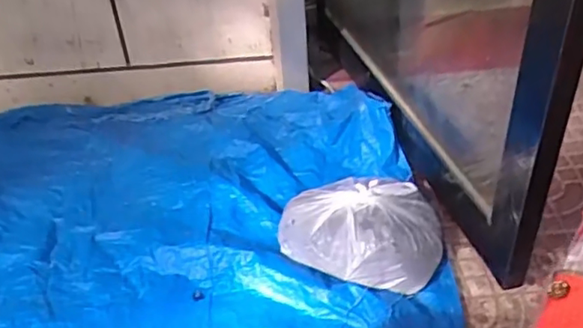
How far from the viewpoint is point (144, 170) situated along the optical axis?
4.090 ft

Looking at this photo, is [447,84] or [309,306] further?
[447,84]

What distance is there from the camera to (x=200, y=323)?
0.971 metres

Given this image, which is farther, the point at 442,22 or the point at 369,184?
the point at 442,22

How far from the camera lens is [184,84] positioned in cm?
147.9

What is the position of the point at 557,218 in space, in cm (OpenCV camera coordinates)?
(51.2, 10.4, 115.1)

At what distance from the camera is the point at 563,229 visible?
1109 mm

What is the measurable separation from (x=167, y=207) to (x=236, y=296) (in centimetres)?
25.7

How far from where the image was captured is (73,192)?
1226mm

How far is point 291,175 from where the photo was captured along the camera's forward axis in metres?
1.236

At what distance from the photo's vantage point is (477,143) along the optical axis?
1294 mm

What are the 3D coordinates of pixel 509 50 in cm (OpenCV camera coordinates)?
(59.5, -30.9, 163.1)

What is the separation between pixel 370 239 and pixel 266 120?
51.5 cm

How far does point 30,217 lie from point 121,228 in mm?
200

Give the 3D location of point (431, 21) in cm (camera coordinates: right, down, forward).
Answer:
(38.8, -39.6, 166.1)

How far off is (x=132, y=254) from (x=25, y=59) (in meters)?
0.562

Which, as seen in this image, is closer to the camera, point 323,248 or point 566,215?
point 323,248

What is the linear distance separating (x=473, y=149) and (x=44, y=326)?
2.905 ft

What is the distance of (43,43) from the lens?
130.3 cm

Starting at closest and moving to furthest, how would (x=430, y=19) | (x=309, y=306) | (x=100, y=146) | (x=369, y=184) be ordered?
1. (x=309, y=306)
2. (x=369, y=184)
3. (x=100, y=146)
4. (x=430, y=19)

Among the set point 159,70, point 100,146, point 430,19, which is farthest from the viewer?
point 430,19

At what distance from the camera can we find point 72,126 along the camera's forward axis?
1.394 metres

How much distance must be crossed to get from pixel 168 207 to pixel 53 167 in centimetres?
31.0
